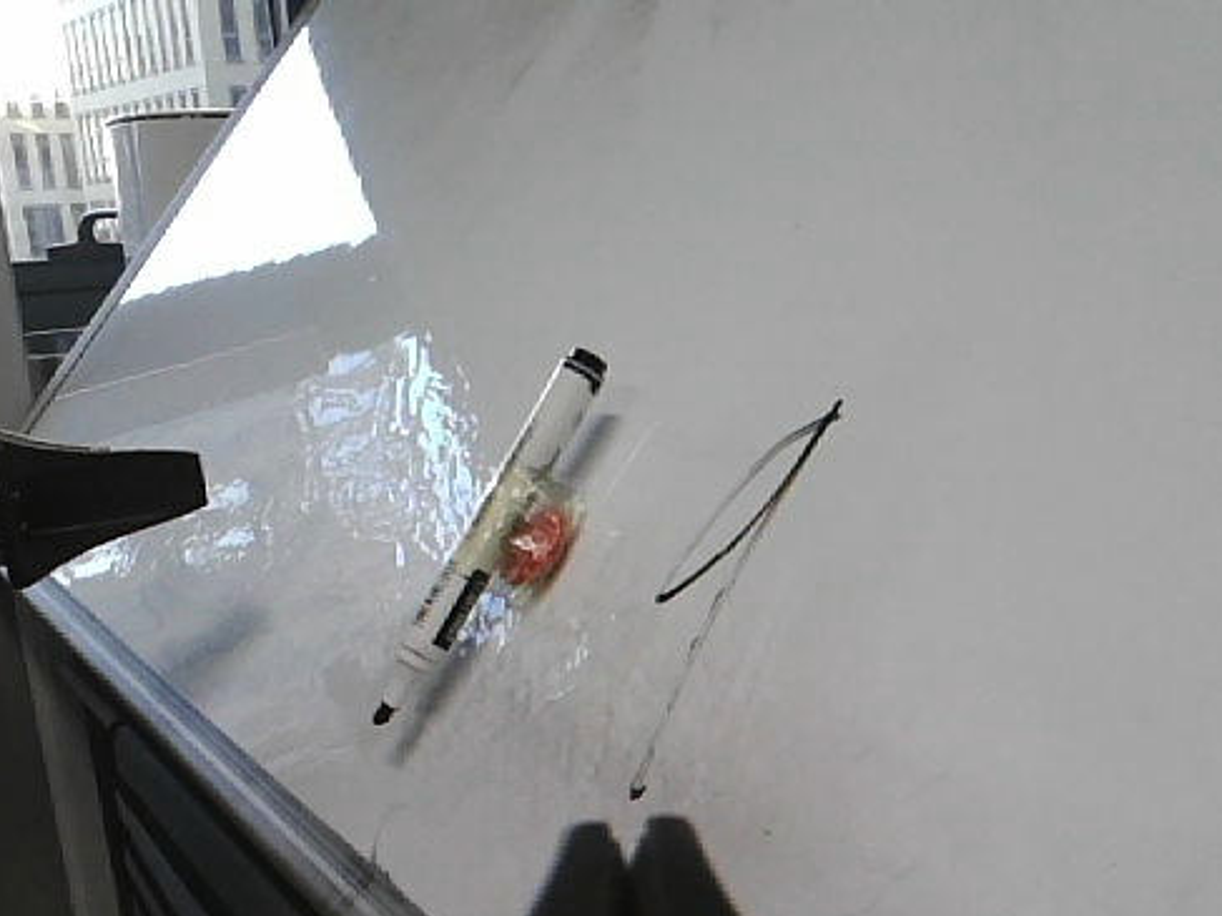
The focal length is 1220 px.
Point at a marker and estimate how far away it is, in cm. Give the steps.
Pixel: (578, 377)
Edge pixels: (382, 725), (593, 354)
Size in pixels = √((593 - 382)² + (725 - 354)²) = 427 px
Real size ≈ 14.7 cm
Distance from the camera = focal length × real size / size in pixels = 1220 × 14.7 / 427 = 42.0 cm
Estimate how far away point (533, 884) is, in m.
0.340
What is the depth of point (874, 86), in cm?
40.3
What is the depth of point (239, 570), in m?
0.567
